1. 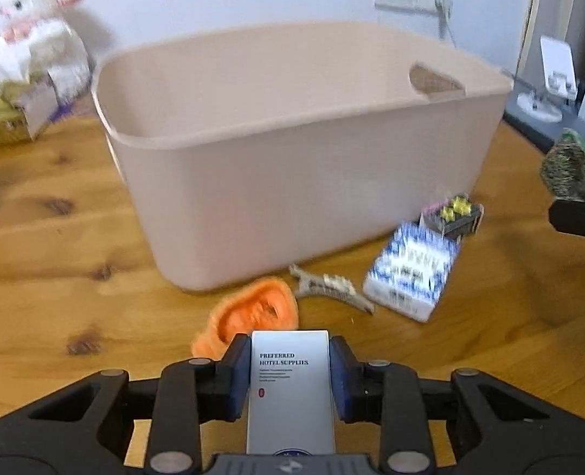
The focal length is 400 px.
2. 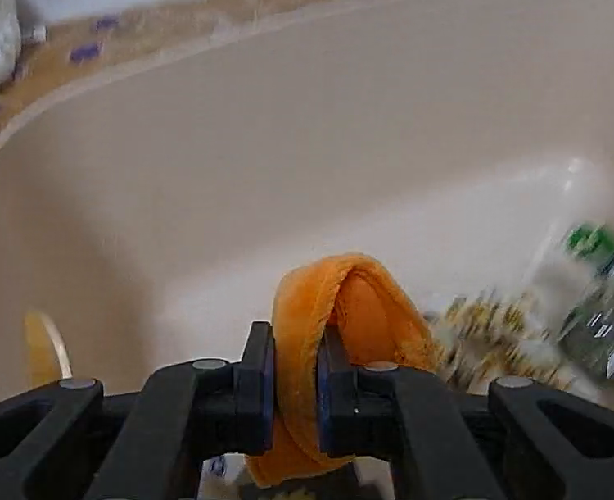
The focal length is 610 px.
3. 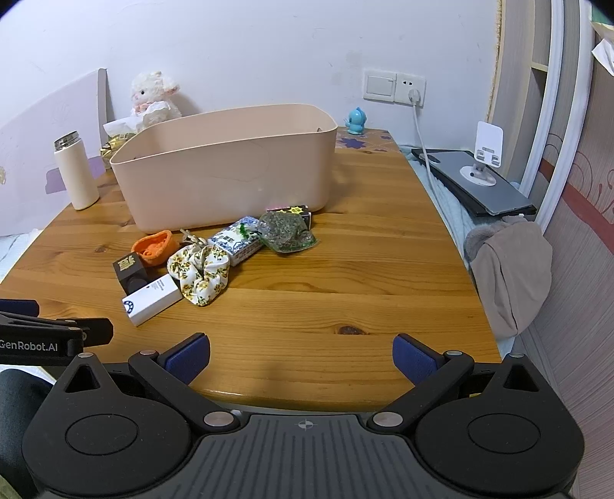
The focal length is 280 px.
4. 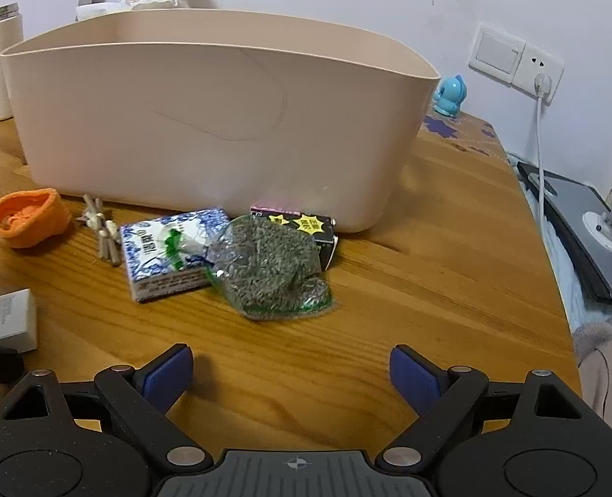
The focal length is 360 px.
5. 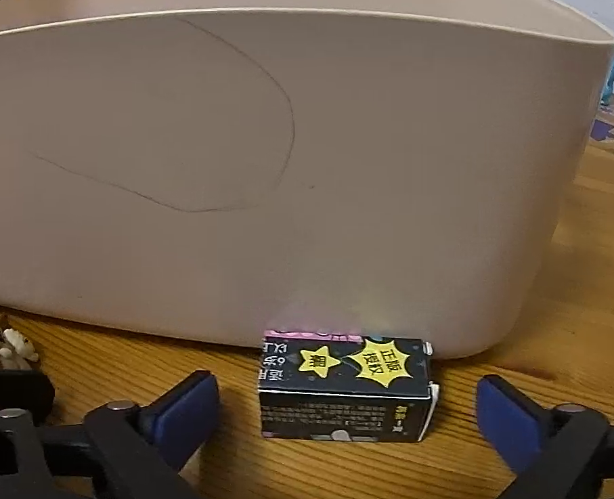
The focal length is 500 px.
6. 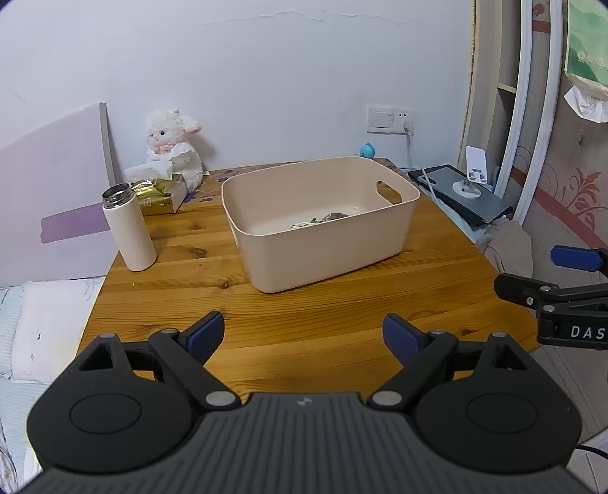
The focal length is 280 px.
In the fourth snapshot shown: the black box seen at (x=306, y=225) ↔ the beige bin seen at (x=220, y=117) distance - 78 mm
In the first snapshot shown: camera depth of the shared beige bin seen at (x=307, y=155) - 202 mm
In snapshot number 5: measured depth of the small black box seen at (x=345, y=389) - 137 mm
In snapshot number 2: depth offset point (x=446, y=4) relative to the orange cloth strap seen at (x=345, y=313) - 91 mm
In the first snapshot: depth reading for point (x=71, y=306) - 243 mm
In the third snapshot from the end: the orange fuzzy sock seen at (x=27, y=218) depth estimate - 188 mm
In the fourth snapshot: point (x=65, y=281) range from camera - 178 mm
